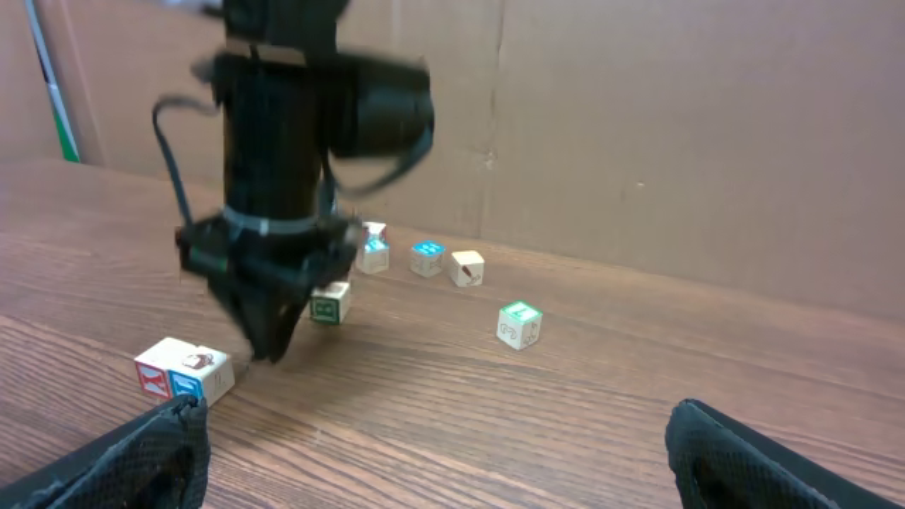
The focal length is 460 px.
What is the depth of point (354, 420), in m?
0.34
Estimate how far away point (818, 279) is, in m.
0.54
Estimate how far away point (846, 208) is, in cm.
49.9
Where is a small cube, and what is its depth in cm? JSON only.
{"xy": [519, 317], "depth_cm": 41.9}
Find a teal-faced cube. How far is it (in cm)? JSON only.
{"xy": [334, 313], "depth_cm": 43.8}
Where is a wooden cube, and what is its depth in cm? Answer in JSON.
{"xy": [426, 259], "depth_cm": 53.3}
